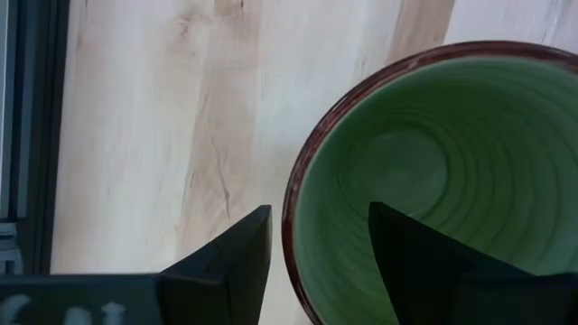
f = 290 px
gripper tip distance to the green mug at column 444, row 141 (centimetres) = 7.7
